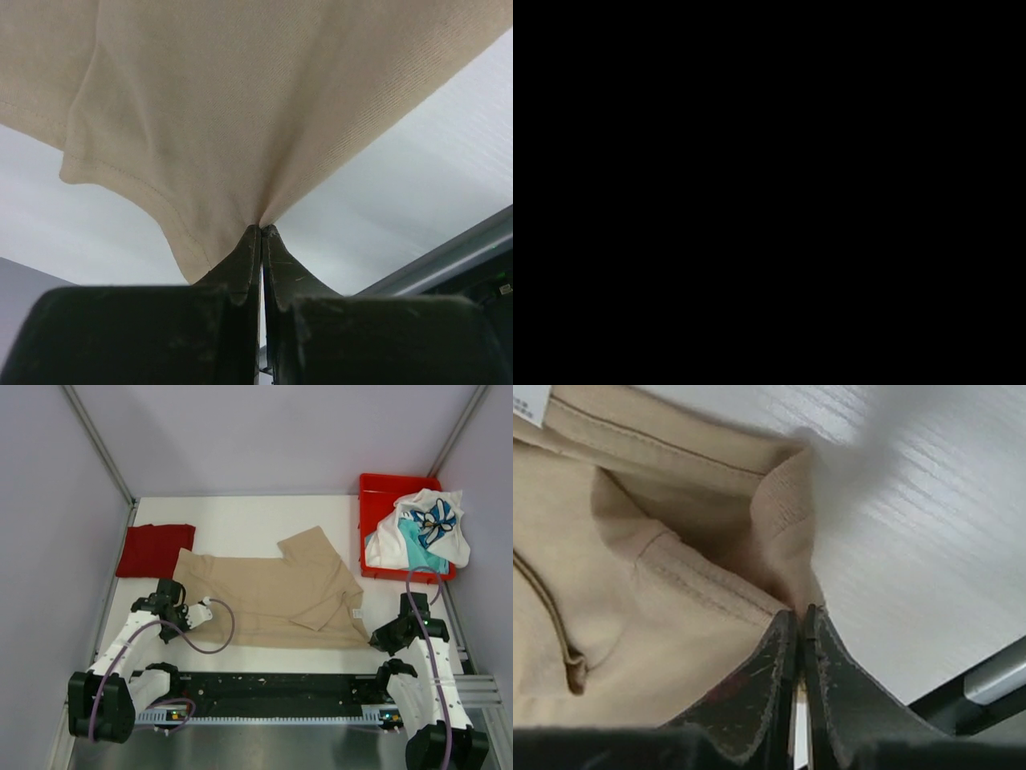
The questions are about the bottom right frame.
Could you estimate how far the point at 906,402 is from the camera?
Options: 8 inches | 5 inches
=> 5 inches
Camera-to-point at 652,565 range?
Options: 16 inches | 7 inches
=> 7 inches
Is distance camera to the point at 632,548 smaller than 4 inches?
Options: No | Yes
=> No
Distance of the point at 684,558 from camera < 4 inches?
Options: No | Yes
=> No
Report the depth value at the point at 774,388.
Options: 8 inches | 6 inches
=> 6 inches
